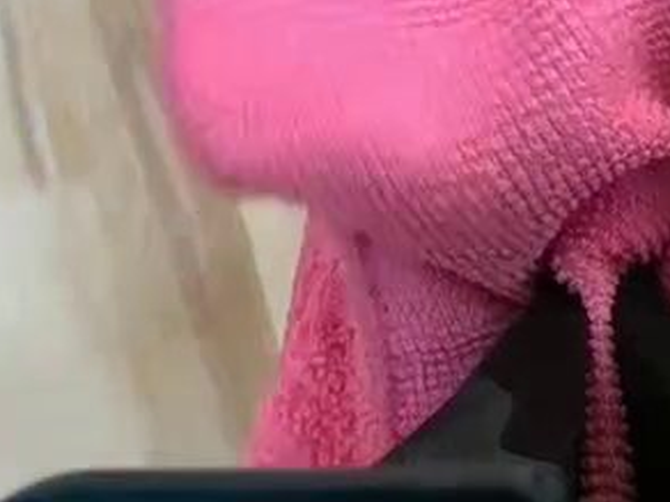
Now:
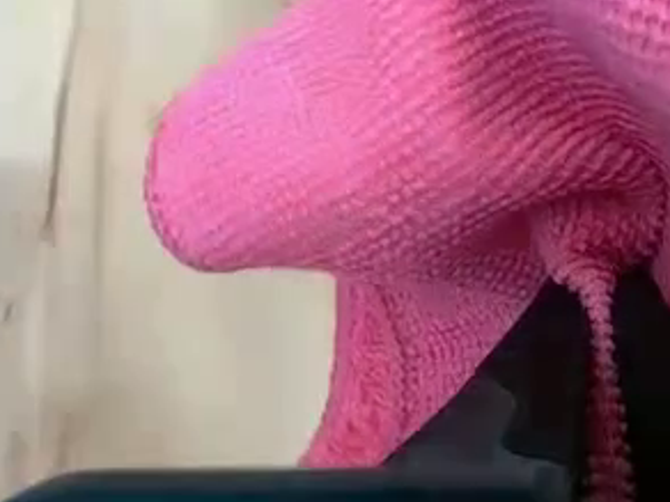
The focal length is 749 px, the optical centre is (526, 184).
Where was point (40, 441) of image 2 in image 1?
out of view
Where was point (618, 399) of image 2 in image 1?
on the gripper
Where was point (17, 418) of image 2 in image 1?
out of view
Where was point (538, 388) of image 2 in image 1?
on the gripper
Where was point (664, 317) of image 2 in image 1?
on the gripper
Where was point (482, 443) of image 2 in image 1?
on the gripper
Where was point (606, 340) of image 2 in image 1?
on the gripper
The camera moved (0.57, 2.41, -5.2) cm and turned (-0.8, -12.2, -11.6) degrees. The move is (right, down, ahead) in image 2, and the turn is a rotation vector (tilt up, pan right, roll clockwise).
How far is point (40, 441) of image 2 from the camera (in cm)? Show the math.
In image 1: out of view, so can't triangulate
Depth ≈ 20.5 cm
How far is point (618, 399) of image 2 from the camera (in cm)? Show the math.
In image 1: it moves with the camera, so can't triangulate
Depth ≈ 8.1 cm
